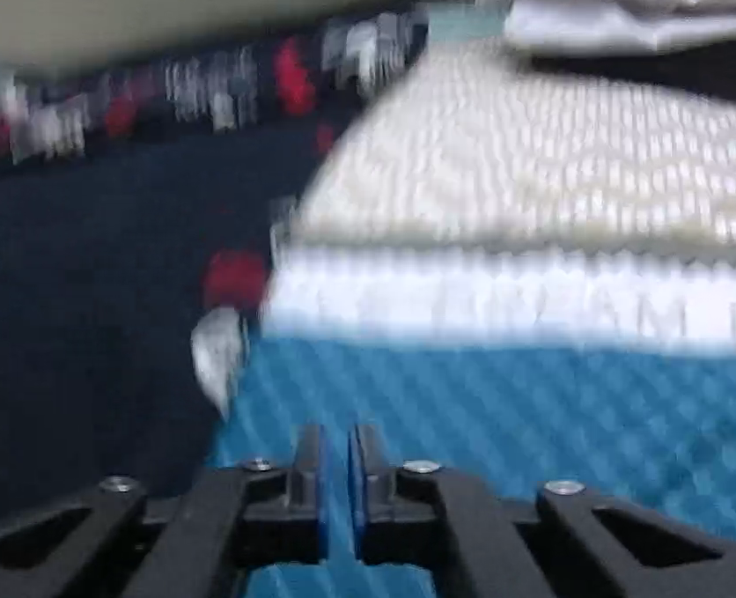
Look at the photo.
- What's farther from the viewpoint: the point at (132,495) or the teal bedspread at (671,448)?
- The teal bedspread at (671,448)
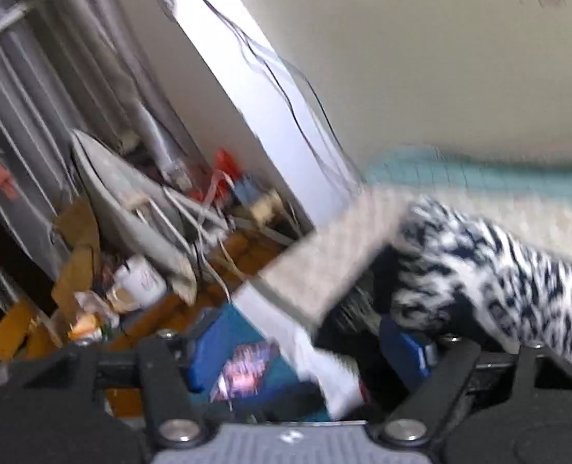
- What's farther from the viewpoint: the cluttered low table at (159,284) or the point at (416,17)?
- The cluttered low table at (159,284)
